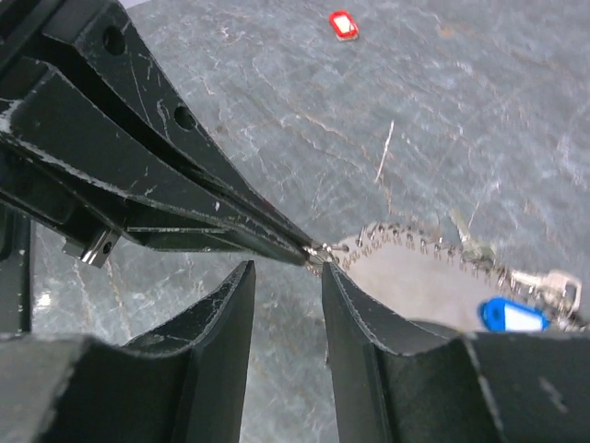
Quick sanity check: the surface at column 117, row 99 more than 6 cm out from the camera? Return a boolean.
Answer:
true
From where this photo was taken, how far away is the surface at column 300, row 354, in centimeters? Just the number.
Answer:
23.5
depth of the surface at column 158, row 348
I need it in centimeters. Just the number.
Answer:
7.0
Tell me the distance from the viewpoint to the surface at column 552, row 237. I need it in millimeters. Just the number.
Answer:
248
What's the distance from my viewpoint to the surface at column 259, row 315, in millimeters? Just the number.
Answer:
251
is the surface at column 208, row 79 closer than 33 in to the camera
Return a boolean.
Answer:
true
